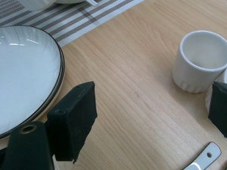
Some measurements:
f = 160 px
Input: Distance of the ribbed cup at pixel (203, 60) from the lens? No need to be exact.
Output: In this image, the depth of the ribbed cup at pixel (203, 60) is roughly 23 cm.
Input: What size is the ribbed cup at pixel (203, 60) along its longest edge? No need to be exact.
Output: From one end to the other, the ribbed cup at pixel (203, 60) is roughly 8 cm.
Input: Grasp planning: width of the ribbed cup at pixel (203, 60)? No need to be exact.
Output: The ribbed cup at pixel (203, 60) has a width of 6 cm.
